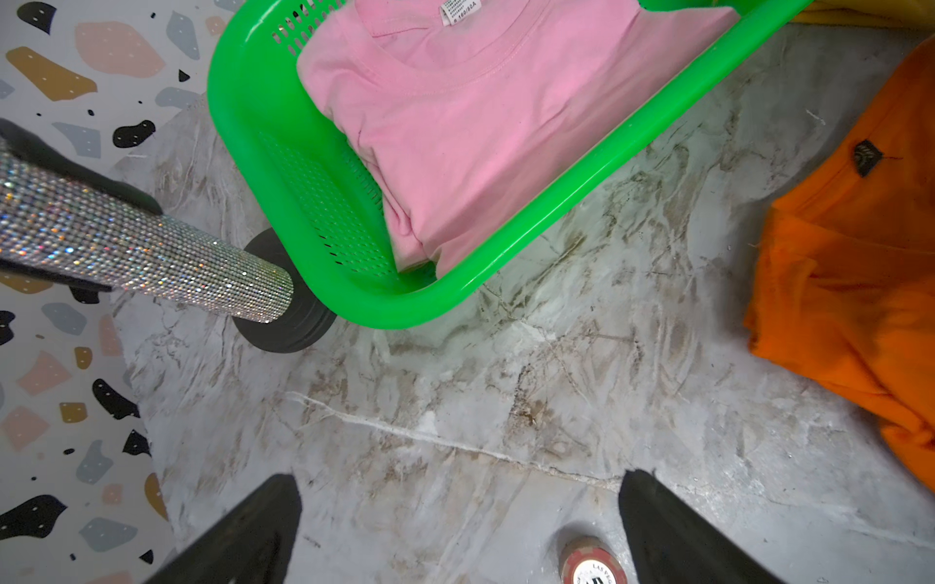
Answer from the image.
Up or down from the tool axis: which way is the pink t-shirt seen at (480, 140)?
Up.
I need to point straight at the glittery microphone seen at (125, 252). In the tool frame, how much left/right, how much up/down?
Left 0.140 m / up 0.044 m.
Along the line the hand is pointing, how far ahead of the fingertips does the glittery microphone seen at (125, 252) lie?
About 0.068 m.
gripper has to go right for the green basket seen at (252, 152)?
No
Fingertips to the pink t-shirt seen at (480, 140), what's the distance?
approx 0.239 m
